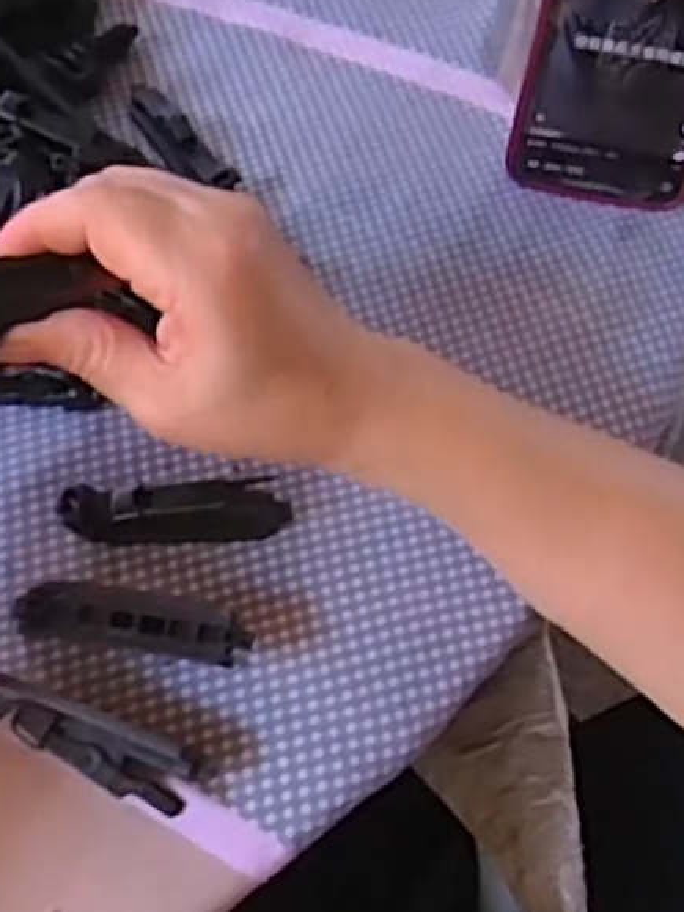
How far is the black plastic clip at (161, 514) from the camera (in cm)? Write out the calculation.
Edges: (58, 517), (291, 505)
Real span: about 7.8 cm
Apparent span = sqrt((291 - 58)^2 + (517 - 505)^2) = 233 px
Focal length: about 1110 px
Distance = focal length * real span / apparent span = 1110 * 7.8 / 233 = 37.2 cm
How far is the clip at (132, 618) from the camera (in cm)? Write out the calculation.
Edges: (13, 604), (253, 639)
Real span: about 7.6 cm
Apparent span = sqrt((253 - 13)^2 + (639 - 604)^2) = 243 px
Distance = focal length * real span / apparent span = 1110 * 7.6 / 243 = 34.7 cm
